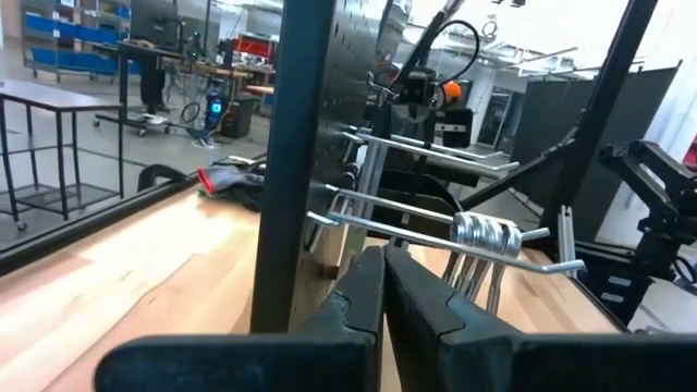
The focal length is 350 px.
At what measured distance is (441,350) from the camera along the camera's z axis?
0.057 metres

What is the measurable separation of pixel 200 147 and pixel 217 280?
161.12 inches

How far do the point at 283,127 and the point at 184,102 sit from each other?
16.375 ft

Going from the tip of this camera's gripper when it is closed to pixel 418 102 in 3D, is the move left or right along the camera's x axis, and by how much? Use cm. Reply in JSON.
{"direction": "right", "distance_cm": 9.2}

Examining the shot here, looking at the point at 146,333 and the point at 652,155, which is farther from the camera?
the point at 652,155

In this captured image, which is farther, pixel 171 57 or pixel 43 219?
pixel 171 57

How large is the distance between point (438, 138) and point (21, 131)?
2563 mm

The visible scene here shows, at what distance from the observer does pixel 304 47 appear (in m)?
0.125

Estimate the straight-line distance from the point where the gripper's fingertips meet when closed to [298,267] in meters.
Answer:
0.062

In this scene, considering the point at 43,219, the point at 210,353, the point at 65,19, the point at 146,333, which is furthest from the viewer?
the point at 65,19

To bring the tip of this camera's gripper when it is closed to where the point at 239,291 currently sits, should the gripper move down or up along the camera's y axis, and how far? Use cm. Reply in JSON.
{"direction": "down", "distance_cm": 8.6}

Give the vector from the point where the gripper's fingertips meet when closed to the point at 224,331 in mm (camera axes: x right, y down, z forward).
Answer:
(-132, 108, 227)

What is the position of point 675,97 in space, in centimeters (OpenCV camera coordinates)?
(302.9, -95.2, 326.2)

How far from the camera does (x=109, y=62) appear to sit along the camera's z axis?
4040 mm

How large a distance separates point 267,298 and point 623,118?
3.761 meters

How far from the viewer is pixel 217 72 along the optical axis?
4.313 meters

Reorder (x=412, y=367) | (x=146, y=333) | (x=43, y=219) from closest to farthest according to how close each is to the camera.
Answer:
(x=412, y=367) → (x=146, y=333) → (x=43, y=219)

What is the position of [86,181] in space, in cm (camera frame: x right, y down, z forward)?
(-180.8, -12.2, 238.0)

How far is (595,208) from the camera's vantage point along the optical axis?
314.8 centimetres

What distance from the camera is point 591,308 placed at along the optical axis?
543 millimetres

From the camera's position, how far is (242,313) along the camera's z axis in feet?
1.205

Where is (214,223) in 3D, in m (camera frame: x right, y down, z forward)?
(-0.212, 0.038, 0.541)

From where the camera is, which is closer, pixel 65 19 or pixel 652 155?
pixel 652 155

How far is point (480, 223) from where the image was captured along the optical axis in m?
0.194

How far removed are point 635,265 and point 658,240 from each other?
0.222ft

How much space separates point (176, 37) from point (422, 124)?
4516mm

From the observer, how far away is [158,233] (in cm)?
47.6
